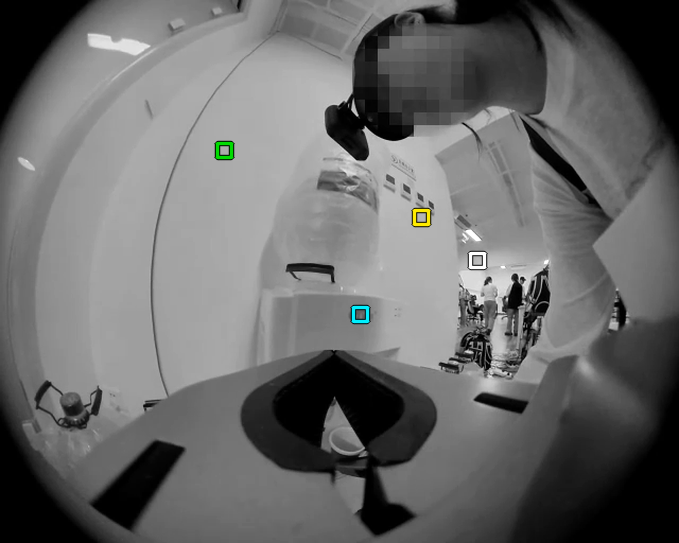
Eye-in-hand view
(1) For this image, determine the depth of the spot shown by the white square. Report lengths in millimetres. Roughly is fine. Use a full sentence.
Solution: The spot shown by the white square sits about 4989 mm away.
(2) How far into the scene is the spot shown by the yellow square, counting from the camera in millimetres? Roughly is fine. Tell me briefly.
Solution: Estimated at 932 mm.
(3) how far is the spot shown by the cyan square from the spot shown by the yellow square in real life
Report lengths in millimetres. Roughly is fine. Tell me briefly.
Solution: 927 mm or so.
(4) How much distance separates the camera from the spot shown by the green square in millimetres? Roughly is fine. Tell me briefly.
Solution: Around 408 mm.
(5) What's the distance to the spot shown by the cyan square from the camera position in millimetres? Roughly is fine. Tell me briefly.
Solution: Looks like 271 mm.
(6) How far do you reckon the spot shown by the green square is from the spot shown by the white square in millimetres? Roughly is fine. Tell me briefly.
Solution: My estimate is 7359 mm.
